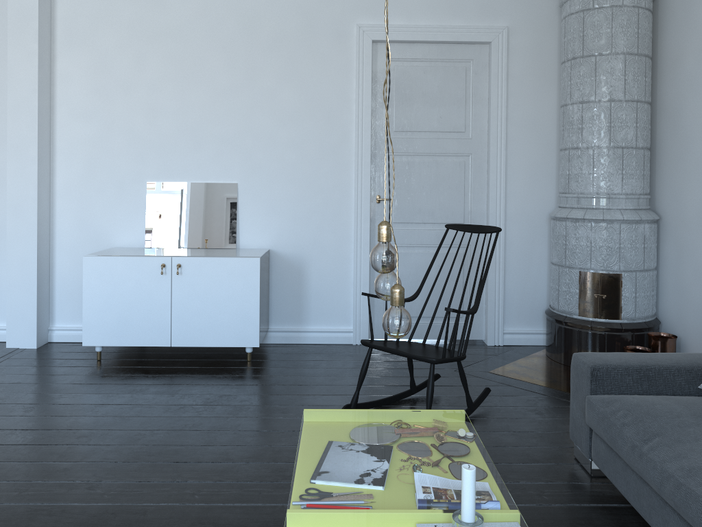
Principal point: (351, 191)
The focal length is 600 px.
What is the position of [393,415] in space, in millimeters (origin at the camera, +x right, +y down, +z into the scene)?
(674, 3523, 9502)

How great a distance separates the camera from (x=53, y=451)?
277 cm

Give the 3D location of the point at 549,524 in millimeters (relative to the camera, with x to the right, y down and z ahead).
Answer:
(727, 1220, 2212)

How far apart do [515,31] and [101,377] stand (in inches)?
151

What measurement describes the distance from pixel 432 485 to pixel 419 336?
19.7ft

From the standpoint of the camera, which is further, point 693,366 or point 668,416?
point 693,366

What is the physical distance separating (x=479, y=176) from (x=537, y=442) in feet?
7.44

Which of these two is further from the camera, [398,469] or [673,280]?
[398,469]

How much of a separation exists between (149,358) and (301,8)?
111 inches

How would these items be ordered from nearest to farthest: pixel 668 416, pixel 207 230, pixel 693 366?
1. pixel 668 416
2. pixel 693 366
3. pixel 207 230

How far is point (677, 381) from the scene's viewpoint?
2.56m

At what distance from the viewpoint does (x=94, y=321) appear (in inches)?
162

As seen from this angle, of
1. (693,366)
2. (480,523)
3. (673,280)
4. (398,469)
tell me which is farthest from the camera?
(398,469)

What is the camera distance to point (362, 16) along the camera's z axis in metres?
4.67

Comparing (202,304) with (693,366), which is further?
(202,304)

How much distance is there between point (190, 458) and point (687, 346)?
309 centimetres

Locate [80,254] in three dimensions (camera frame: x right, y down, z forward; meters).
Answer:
(-2.09, 0.49, 4.66)

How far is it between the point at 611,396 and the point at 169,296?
282 cm

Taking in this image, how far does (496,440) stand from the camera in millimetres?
2936

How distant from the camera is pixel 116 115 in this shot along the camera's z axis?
4.65m

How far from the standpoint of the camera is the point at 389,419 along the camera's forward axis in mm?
9477

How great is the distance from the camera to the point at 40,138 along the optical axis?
14.7 feet

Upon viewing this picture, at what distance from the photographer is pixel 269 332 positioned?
15.3ft
